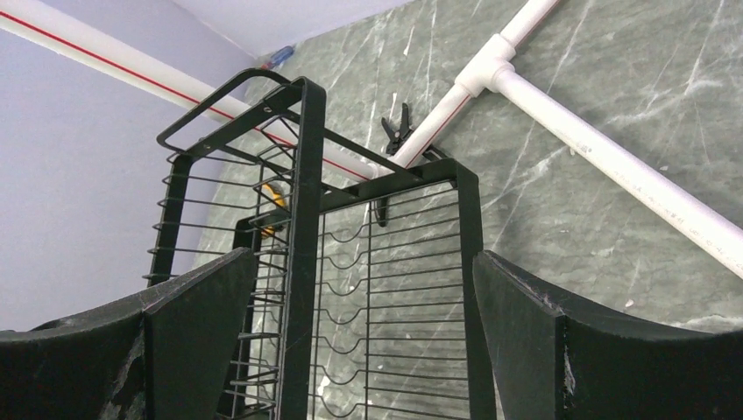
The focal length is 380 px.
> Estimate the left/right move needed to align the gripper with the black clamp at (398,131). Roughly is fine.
right 3cm
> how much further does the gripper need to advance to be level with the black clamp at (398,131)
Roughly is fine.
34cm
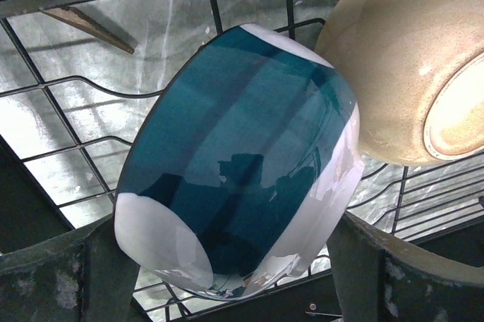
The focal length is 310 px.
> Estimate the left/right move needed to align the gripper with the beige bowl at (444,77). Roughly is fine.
right 9cm
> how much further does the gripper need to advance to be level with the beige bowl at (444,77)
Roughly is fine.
3cm
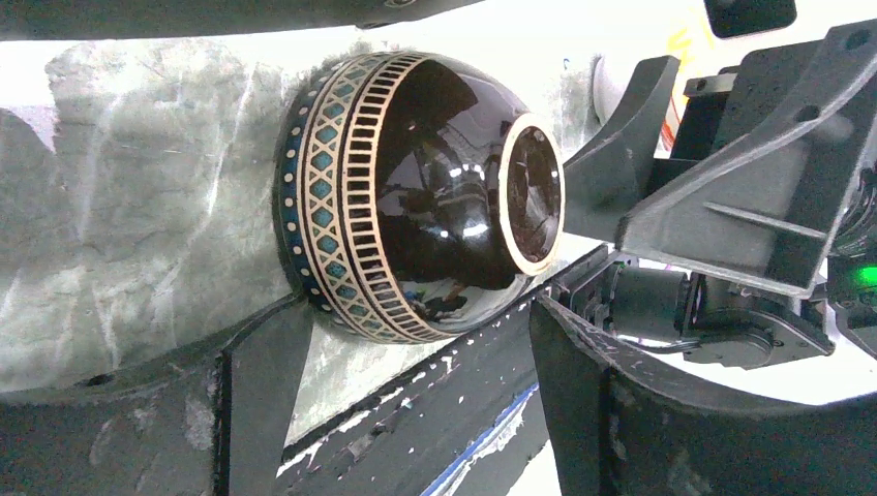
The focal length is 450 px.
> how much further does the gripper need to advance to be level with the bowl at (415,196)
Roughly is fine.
1cm
